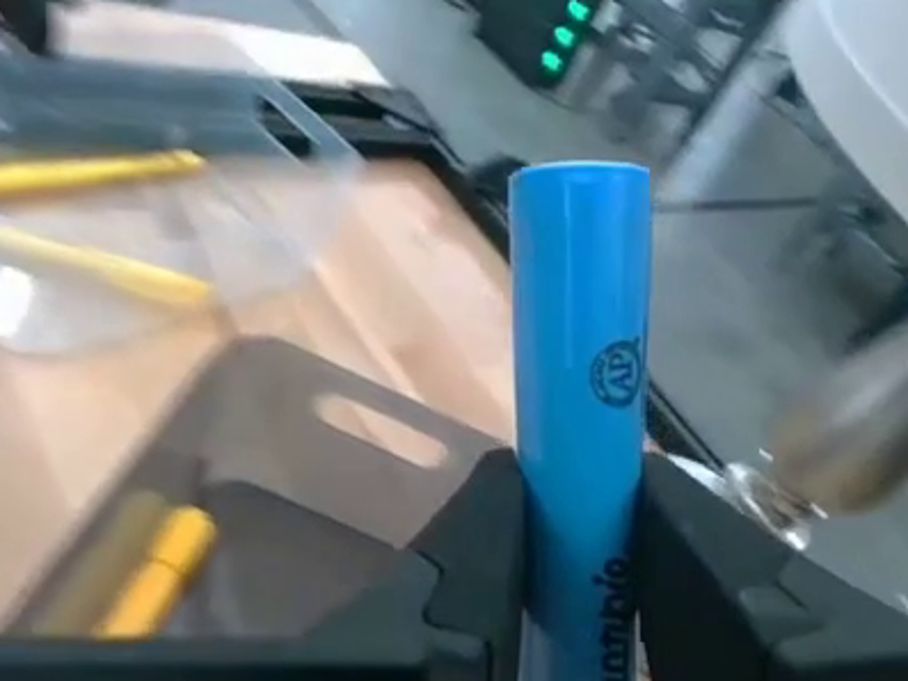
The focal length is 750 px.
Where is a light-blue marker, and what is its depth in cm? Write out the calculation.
Pixel: (577, 401)
Endpoints: (522, 475), (641, 475)
Apparent size = 641 - 522 = 119 px
Physical size: about 1.5 cm
Depth = focal length * physical size / apparent size = 750 * 1.5 / 119 = 9.5 cm
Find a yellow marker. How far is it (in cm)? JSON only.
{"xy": [149, 565], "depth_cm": 27.4}
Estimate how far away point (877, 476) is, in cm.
30.8
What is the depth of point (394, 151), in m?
0.594
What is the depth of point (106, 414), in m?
0.331
